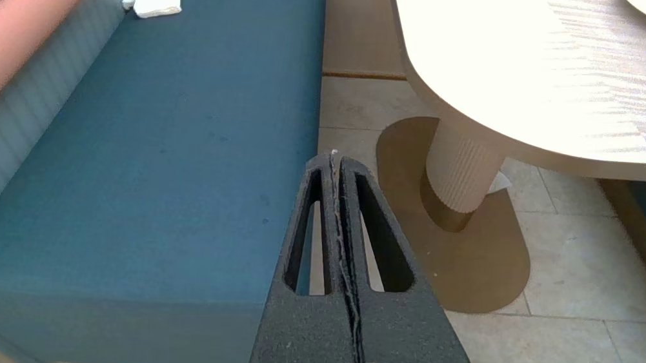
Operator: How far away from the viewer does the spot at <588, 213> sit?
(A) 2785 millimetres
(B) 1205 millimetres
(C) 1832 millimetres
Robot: (B)
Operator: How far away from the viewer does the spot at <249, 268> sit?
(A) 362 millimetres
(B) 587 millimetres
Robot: (B)
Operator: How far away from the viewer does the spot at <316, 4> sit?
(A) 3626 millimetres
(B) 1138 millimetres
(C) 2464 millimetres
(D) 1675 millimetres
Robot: (B)
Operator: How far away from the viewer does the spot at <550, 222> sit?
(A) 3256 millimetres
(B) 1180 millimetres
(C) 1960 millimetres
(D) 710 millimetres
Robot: (B)
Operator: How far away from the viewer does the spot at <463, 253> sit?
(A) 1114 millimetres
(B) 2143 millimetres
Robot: (A)
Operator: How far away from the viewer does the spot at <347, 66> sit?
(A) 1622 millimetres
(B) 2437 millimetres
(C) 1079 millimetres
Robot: (A)
